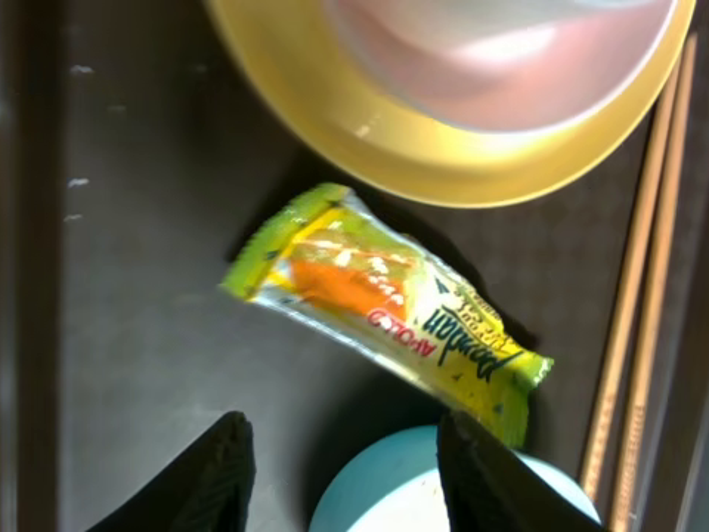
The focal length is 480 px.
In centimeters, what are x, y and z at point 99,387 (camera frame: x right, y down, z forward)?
(-9.0, 4.3, 16.7)

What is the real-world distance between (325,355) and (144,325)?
6.8 cm

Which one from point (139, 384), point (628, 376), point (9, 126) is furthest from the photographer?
point (628, 376)

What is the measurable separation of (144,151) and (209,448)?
0.384ft

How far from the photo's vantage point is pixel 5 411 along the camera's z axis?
159 millimetres

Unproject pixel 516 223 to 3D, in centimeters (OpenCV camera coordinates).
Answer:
(6.7, -1.7, 20.1)

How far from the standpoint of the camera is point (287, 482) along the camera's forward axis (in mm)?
193

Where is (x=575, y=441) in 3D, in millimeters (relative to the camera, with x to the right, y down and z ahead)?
(105, 83, 229)

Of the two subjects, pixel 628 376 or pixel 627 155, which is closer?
pixel 627 155

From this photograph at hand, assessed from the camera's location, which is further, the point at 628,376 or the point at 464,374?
the point at 628,376

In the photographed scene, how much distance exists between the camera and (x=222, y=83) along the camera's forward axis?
16.1 cm

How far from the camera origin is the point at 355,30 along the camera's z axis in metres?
0.160

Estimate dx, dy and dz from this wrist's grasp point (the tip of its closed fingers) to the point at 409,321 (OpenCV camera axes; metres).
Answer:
(0.025, -0.012, 0.093)

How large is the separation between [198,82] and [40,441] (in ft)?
0.447

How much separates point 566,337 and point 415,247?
0.089 metres

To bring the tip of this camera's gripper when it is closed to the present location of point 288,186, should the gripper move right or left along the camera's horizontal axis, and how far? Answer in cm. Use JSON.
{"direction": "left", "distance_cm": 2.0}

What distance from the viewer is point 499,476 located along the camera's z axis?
67 mm

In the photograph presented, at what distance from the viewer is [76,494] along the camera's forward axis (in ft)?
0.561

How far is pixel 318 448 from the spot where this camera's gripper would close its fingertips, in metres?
0.107

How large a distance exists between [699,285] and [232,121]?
0.732 ft

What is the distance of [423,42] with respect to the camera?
0.552 feet

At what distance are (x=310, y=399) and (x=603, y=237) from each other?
5.73 inches

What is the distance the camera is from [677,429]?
0.785ft

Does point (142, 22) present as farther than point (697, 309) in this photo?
No

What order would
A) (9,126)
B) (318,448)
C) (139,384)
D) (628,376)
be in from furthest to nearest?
(628,376)
(318,448)
(139,384)
(9,126)

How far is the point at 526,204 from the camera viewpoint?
20.1cm

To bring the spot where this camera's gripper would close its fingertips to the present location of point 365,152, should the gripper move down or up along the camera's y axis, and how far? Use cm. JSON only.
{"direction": "up", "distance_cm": 7.4}
